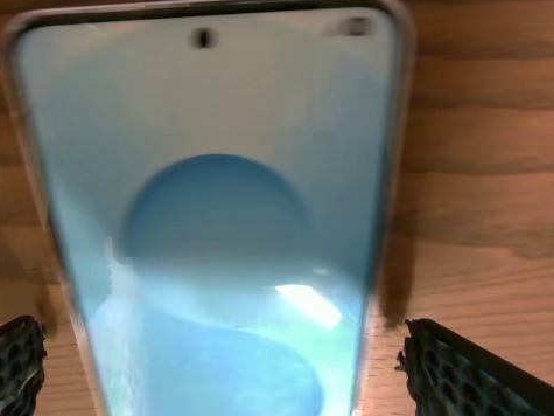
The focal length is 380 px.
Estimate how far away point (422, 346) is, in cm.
8.8
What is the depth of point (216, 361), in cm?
10.1
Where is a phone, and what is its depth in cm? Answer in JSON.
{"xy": [208, 110], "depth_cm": 7.6}
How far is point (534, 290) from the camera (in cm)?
9.8
